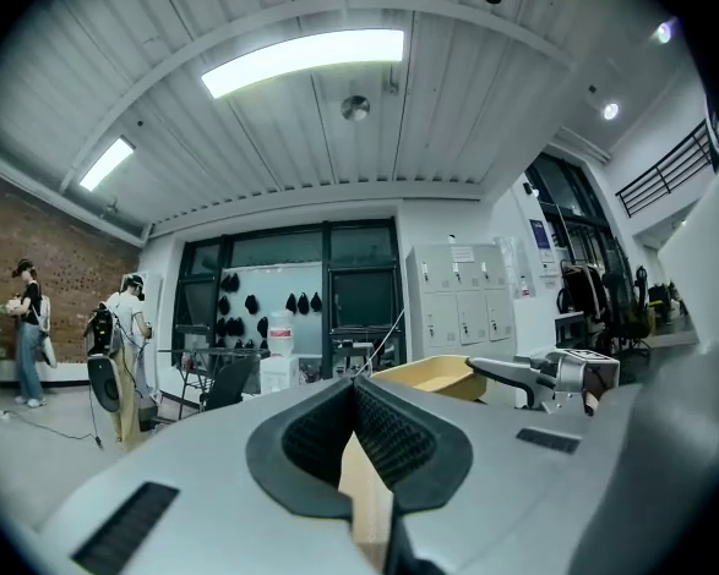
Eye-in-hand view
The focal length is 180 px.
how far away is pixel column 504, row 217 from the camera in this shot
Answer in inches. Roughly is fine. Roughly 110 in
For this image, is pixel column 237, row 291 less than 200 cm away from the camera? No
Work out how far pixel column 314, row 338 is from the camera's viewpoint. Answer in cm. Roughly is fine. Roughly 277 cm
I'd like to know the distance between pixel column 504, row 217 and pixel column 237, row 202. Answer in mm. Roughly 4855 mm
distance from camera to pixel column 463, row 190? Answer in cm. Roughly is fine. Roughly 273 cm
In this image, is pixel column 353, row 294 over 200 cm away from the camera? Yes
